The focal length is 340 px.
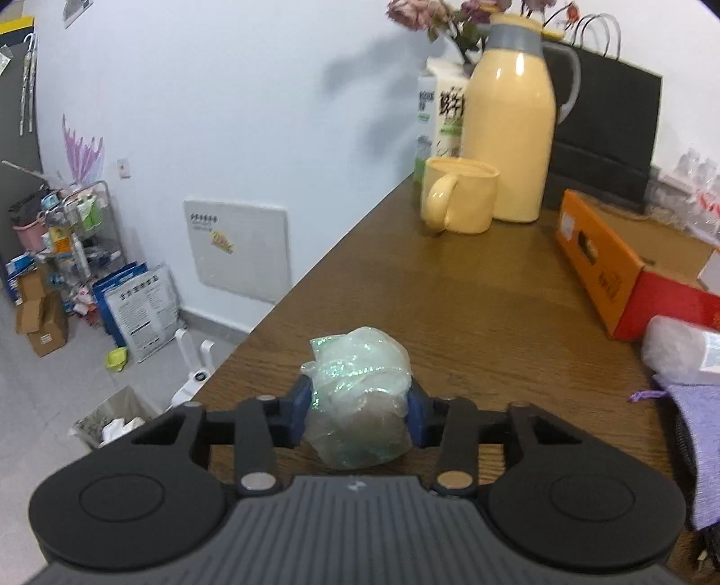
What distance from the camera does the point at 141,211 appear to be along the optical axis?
111.7 centimetres

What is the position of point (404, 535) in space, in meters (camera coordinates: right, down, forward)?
(0.008, 0.039, 0.045)

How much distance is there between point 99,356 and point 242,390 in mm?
1443

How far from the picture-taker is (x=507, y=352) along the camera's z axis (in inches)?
8.60

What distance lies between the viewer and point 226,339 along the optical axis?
49.51 inches

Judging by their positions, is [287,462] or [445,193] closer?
[287,462]

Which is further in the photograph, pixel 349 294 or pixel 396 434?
pixel 349 294

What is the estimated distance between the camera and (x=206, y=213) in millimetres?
984

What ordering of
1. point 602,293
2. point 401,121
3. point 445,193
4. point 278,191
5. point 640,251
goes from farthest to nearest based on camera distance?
1. point 278,191
2. point 401,121
3. point 640,251
4. point 445,193
5. point 602,293

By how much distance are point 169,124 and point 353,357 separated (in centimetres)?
111.8

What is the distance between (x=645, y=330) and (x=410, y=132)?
60.8 cm

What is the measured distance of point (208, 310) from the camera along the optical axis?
1251 millimetres

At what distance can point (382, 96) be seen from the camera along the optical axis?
0.636 metres

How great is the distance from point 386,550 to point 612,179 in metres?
0.658

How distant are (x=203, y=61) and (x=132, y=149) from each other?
0.496 metres

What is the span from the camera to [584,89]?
395 millimetres

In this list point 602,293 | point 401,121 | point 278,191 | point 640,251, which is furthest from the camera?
point 278,191

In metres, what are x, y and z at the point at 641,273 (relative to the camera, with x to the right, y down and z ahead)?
(0.217, -0.020, 0.187)

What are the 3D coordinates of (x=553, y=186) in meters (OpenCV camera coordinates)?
(0.351, -0.204, 0.506)

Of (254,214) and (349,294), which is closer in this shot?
(349,294)

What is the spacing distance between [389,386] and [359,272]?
0.187 meters

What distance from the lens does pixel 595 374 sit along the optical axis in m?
0.196

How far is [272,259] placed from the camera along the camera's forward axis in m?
0.980
